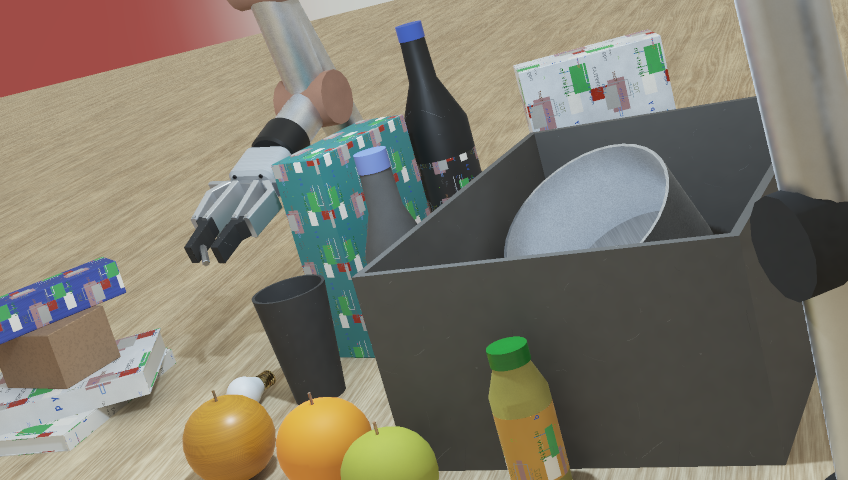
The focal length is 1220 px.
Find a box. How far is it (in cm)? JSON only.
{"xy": [60, 352], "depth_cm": 127.1}
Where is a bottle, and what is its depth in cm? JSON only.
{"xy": [525, 414], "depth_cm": 85.5}
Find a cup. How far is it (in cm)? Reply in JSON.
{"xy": [302, 335], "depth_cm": 114.4}
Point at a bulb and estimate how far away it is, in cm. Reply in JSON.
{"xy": [252, 385], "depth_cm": 119.3}
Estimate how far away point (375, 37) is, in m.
4.364
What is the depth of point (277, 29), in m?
1.368
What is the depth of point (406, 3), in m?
5.436
